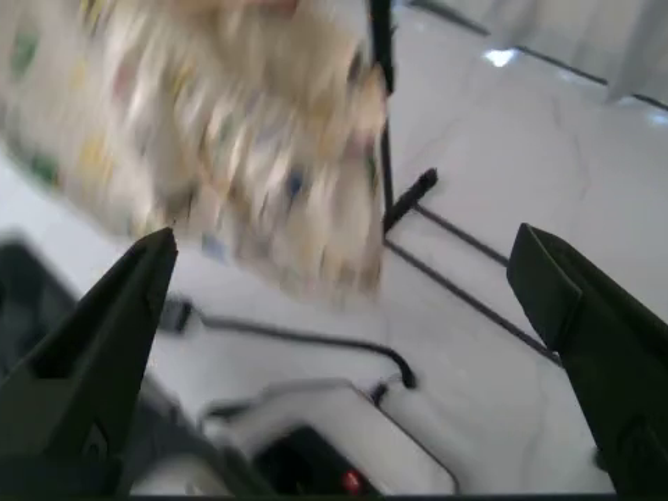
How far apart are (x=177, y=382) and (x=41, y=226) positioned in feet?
2.518

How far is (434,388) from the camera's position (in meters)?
1.046

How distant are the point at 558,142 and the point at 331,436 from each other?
107.5cm

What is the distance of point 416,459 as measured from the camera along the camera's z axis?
2.485 ft

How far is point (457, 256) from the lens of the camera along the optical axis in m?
1.205

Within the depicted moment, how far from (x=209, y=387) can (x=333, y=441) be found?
17.70 inches

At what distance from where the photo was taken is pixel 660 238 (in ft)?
3.799

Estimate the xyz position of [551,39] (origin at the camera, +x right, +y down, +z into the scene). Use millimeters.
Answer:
(684, -664, 1441)

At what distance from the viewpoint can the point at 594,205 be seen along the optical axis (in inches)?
48.34

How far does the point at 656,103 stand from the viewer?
1340 millimetres

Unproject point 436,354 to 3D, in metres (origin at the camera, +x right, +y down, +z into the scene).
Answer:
(0.242, 0.247, 1.085)

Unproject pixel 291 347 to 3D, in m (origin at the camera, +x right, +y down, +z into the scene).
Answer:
(-0.108, 0.244, 1.134)

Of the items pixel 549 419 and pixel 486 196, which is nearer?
pixel 549 419

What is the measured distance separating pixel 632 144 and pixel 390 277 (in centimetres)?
79.6

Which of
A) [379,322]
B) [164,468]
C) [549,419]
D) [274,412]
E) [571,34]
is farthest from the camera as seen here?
[571,34]

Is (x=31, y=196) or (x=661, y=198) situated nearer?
(x=661, y=198)

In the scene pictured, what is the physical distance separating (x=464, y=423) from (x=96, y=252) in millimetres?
1137

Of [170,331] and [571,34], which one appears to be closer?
[170,331]

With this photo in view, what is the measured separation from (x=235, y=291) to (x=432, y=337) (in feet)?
1.743

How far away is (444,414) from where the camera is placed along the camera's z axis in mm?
1018

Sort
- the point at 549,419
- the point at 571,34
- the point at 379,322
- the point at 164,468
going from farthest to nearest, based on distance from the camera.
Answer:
the point at 571,34 > the point at 379,322 > the point at 549,419 > the point at 164,468

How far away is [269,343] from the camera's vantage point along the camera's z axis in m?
1.147

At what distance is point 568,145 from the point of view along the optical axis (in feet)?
4.375
